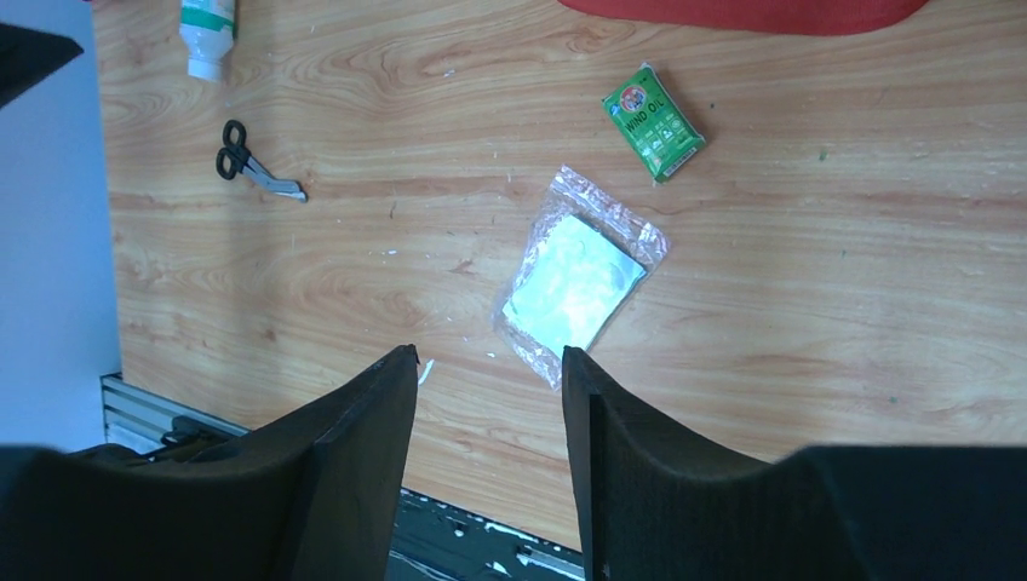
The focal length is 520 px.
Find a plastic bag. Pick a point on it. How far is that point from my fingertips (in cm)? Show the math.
Where the fingertips would meet: at (487, 356), depth ≈ 14.9 cm
Plastic bag: at (597, 248), depth ≈ 34.3 cm
Forward = object depth - fingertip depth = 34.3 - 14.9 = 19.4 cm
Right of the fingertips ≈ 6.4 cm
Down from the fingertips ≈ -4.5 cm
Distance = √(forward² + right² + down²) = √(19.4² + 6.4² + (-4.5)²) = 20.9 cm
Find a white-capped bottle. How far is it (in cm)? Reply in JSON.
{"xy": [205, 29], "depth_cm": 49.2}
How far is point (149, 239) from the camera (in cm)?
65.4
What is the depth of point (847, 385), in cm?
28.4
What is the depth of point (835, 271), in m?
0.281
